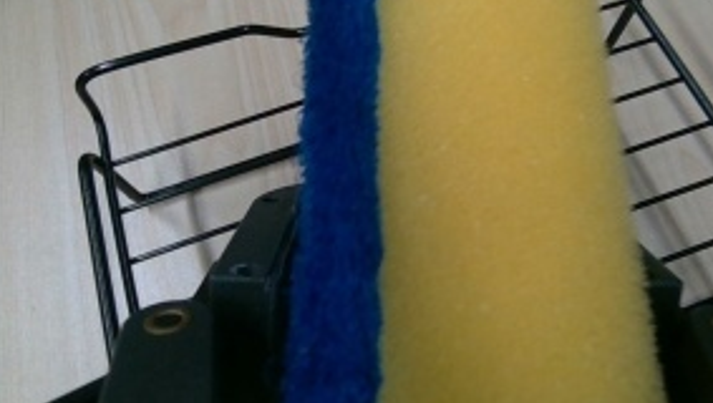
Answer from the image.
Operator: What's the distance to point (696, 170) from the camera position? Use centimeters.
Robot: 20.5 cm
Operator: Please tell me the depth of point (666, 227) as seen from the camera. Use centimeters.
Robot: 19.9 cm
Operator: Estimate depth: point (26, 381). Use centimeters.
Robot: 19.3 cm
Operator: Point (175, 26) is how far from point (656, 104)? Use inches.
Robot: 8.1 in
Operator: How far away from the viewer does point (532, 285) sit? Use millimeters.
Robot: 62 mm
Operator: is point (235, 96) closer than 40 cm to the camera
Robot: yes
